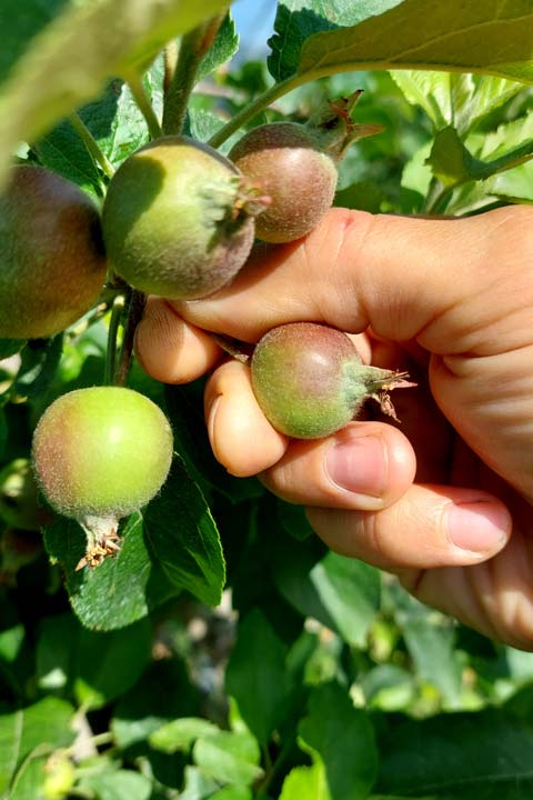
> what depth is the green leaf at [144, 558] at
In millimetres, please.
254
